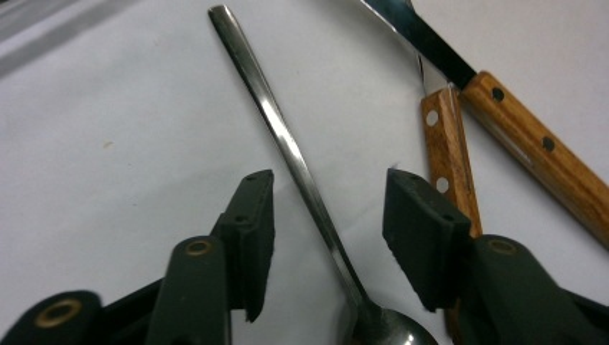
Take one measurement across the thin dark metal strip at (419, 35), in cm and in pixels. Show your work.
Real size ≈ 1.0 cm
Edges: (412, 45), (428, 26)
Size in pixels = sqrt((428 - 412)^2 + (45 - 26)^2) = 25 px
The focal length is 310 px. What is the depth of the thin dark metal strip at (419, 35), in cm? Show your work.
Distance = focal length * real size / size in pixels = 310 * 1.0 / 25 = 12.4 cm
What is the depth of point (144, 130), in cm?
12.2
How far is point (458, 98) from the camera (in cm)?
12.3
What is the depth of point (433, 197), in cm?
8.0
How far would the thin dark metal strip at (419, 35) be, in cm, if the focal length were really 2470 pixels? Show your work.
Distance = focal length * real size / size in pixels = 2470 * 1.0 / 25 = 98.8 cm
